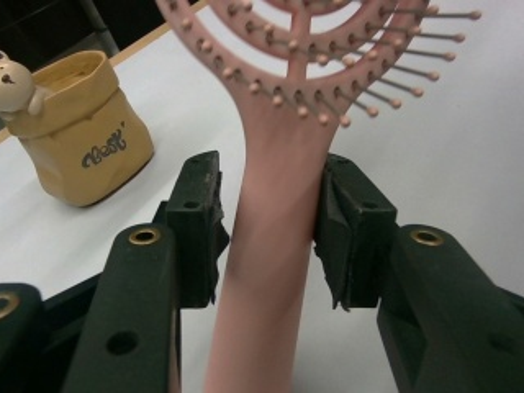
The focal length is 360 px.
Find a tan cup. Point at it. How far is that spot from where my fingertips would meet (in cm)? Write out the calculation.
Where the fingertips would meet: at (272, 220), depth ≈ 11.4 cm
Tan cup: at (87, 143), depth ≈ 22.4 cm
Ahead = object depth - fingertip depth = 22.4 - 11.4 = 11.0 cm
Right of the fingertips ≈ -10.8 cm
Down from the fingertips ≈ -4.1 cm
Total distance = √(ahead² + right² + down²) = √(11.0² + (-10.8)² + (-4.1)²) = 16.0 cm
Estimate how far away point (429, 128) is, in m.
0.214
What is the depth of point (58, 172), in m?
0.229
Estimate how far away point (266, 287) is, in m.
0.094
